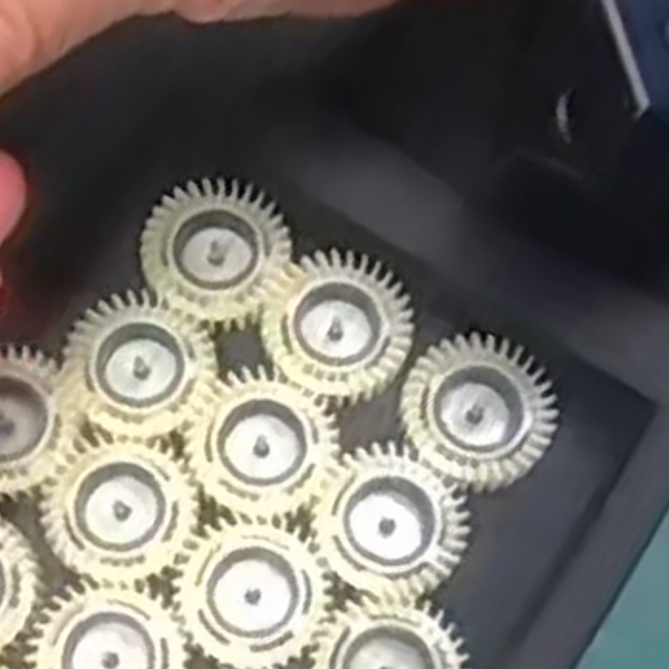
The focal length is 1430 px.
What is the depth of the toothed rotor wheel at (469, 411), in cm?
30.4
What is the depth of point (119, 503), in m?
0.294
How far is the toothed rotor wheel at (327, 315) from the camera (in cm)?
31.0
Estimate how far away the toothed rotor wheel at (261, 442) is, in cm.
29.9
